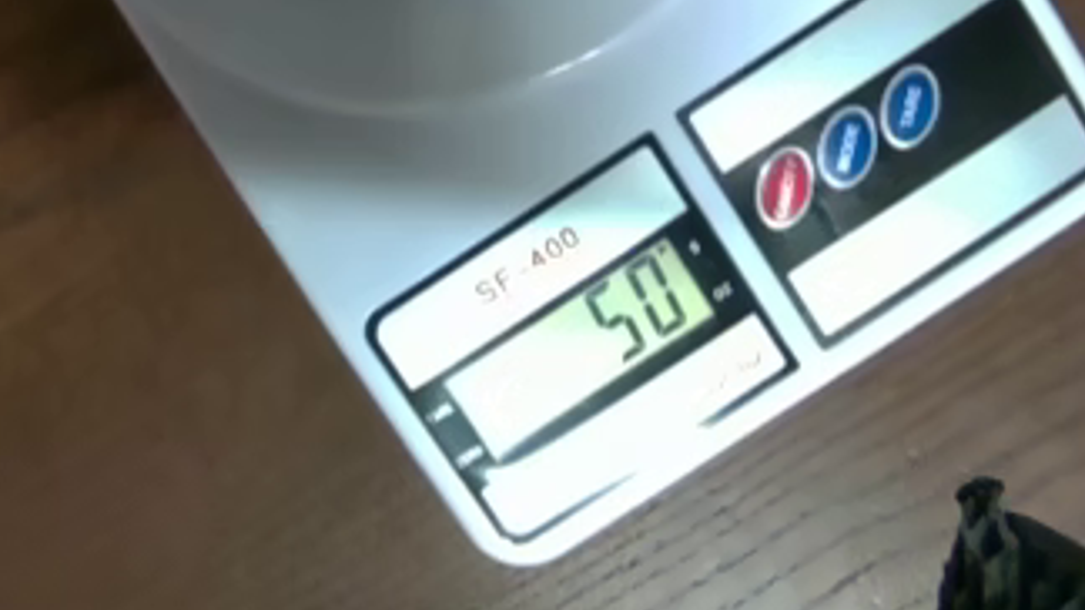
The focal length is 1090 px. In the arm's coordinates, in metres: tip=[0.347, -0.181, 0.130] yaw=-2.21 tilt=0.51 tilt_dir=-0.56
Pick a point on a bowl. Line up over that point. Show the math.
Bowl: at (457, 11)
Spot straight below the gripper: (450, 395)
Offset right in the picture ≈ 0.002 m
Offset up in the picture ≈ 0.068 m
Picture right, in the arm's axes = (cos(yaw), sin(yaw)) = (cos(-2.21), sin(-2.21)) = (-0.597, -0.803)
Picture up, in the arm's axes = (-sin(yaw), cos(yaw)) = (0.803, -0.597)
Move = offset right · picture right + offset up · picture up = 0.002 · (-0.597, -0.803) + 0.068 · (0.803, -0.597) = (0.053, -0.042) m
New position = tip + move = (0.347, -0.181) + (0.053, -0.042) = (0.400, -0.223) m
Length of the move = √(0.053² + (-0.042)²) = 0.068 m
Lined up already (within 0.02 m)? 0.068 ≥ 0.02, so no
